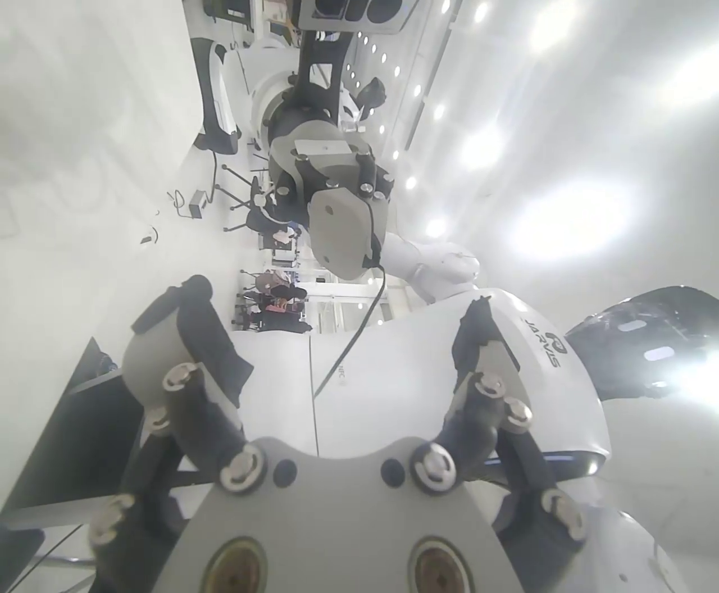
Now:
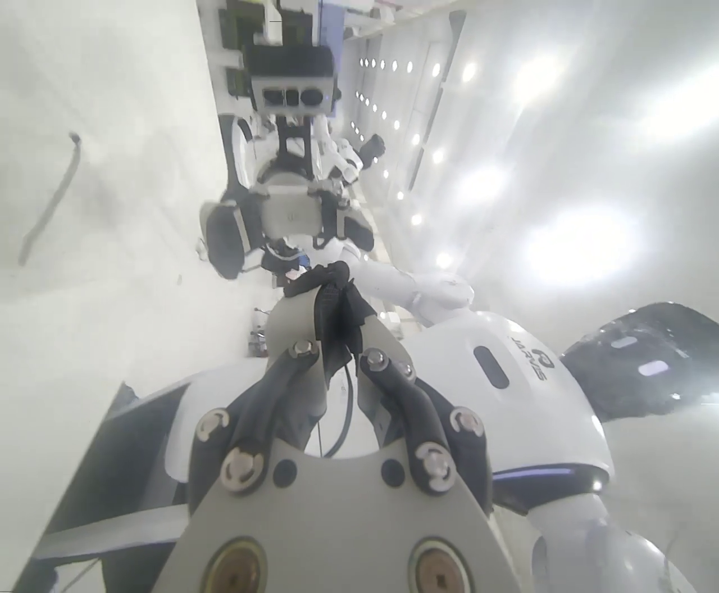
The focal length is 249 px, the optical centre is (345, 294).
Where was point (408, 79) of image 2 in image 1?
[413, 15]
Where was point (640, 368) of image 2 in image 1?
[646, 353]
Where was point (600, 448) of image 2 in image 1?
[602, 434]
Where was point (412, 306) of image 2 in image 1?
[413, 278]
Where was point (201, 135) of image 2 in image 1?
[164, 50]
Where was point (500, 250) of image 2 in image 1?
[493, 220]
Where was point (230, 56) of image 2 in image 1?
out of view
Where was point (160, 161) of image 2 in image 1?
[106, 78]
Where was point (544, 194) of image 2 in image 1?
[544, 162]
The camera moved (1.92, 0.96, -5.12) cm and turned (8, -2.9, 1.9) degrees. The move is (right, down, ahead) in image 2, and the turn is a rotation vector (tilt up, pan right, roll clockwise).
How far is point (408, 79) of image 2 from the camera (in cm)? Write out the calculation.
Same point in image 1: (413, 15)
Lens distortion: small
Without the rotation = (413, 15) rotated by (-8, 2.9, -1.9) degrees = (409, 78)
Shift in x = 409 - 408 = 1 px, too small to triangulate
Depth ≈ 501.6 cm
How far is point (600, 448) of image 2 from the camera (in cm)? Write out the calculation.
Same point in image 1: (602, 434)
Lens distortion: small
Without the rotation = (602, 434) rotated by (-8, 2.9, -1.9) degrees = (663, 484)
Shift in x = 663 - 600 = 63 px
Pixels from centre = 663 - 345 = 318 px
Depth = (focal length · move right - pixels from centre · move ahead) / shift = (249 · 1.92 - 318 · (-5.12)) / 63 = (478.08 - (-1628.16)) / 63 = 2106.24 / 63 = 33.4 cm
